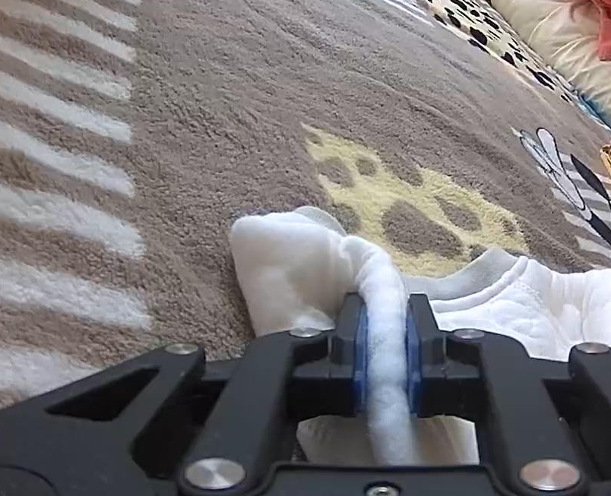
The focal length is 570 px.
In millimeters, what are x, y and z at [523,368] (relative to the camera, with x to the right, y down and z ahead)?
(36, 21, 89)

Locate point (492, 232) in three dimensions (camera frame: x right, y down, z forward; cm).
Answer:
(9.9, -0.8, 29.0)

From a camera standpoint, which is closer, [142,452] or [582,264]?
[142,452]

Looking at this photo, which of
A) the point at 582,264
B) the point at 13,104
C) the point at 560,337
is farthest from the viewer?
the point at 582,264

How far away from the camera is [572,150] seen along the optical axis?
0.514 meters

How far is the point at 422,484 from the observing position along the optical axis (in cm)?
6.3

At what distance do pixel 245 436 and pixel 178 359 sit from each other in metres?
0.026

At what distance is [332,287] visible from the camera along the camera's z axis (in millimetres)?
152

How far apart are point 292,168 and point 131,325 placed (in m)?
0.108

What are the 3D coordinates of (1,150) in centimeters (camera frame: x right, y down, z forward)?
(-8.5, -2.4, 13.9)

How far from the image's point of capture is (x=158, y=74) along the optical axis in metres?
0.207

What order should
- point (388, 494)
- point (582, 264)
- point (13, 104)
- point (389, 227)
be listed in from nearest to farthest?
1. point (388, 494)
2. point (13, 104)
3. point (389, 227)
4. point (582, 264)

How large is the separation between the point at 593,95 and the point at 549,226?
0.540 meters

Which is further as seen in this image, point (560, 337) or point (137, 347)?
point (560, 337)

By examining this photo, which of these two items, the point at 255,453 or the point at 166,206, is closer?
the point at 255,453

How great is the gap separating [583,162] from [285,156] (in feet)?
1.313

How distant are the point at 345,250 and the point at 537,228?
21.0 cm

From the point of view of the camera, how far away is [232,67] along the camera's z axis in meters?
0.242

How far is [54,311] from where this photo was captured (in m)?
0.123

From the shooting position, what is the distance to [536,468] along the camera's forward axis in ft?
0.203

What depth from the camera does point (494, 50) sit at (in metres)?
0.611

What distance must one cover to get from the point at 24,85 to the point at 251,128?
0.093 m

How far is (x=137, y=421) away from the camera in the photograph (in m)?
0.076
